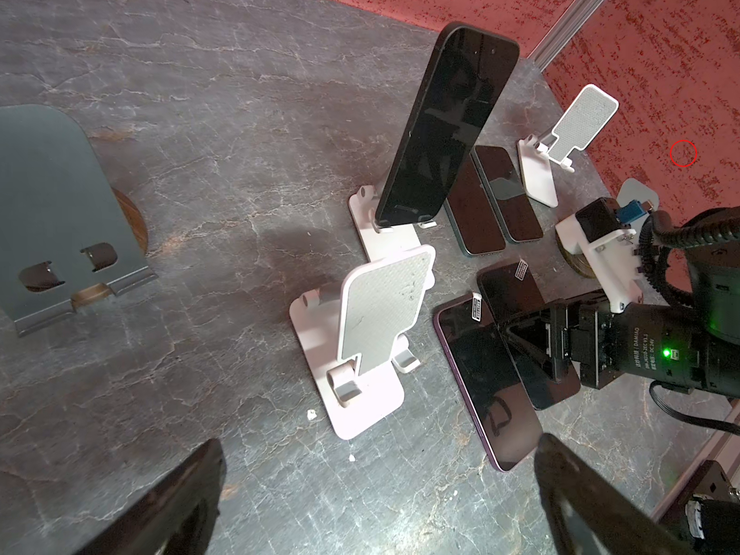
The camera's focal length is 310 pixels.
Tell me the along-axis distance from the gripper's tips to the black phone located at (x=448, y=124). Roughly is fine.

19 cm

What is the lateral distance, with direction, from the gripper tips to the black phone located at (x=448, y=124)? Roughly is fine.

right 5 cm

